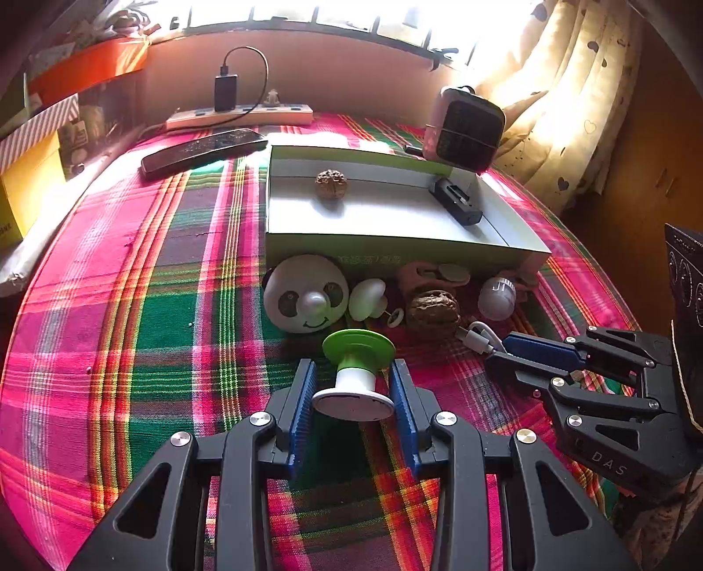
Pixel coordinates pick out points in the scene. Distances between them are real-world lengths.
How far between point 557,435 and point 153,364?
20.3 centimetres

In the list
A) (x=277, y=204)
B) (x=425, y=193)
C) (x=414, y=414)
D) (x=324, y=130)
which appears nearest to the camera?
(x=414, y=414)

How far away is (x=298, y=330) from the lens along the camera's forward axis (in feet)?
0.447

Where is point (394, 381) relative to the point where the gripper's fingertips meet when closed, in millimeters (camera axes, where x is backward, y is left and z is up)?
(27, -17, 2)

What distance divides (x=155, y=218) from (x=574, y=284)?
1.478 feet

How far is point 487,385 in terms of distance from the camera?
0.466ft

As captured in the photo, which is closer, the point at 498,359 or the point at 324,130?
the point at 498,359

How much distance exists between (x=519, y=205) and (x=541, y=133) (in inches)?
20.04

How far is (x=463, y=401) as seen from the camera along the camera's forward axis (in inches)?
5.26

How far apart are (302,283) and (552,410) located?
5.59 inches

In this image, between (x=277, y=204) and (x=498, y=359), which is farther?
(x=277, y=204)

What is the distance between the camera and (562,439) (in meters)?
0.083

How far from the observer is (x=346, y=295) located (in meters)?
0.144

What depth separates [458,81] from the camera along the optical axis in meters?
0.497

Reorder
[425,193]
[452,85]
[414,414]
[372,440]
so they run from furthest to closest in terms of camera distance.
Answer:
[452,85] → [425,193] → [372,440] → [414,414]

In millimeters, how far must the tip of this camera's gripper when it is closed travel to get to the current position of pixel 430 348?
52

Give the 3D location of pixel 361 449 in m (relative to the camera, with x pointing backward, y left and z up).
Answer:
(-0.109, -0.005, -0.068)

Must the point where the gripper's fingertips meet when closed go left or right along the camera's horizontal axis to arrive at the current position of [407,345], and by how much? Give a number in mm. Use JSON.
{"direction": "right", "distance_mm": 32}

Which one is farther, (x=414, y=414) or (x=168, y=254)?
(x=168, y=254)

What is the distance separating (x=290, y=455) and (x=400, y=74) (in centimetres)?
71.9

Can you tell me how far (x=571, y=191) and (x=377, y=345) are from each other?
3.475ft

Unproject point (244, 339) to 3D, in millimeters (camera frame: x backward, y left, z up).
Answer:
(-133, 56, -21)

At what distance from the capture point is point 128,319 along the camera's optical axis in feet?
0.394

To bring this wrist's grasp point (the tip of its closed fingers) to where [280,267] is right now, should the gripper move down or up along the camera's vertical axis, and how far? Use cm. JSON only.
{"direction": "up", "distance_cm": 5.0}

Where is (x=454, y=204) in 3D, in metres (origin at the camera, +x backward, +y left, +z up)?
(-0.253, -0.106, 0.097)

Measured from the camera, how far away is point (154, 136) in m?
0.298

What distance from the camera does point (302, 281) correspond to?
0.432 ft
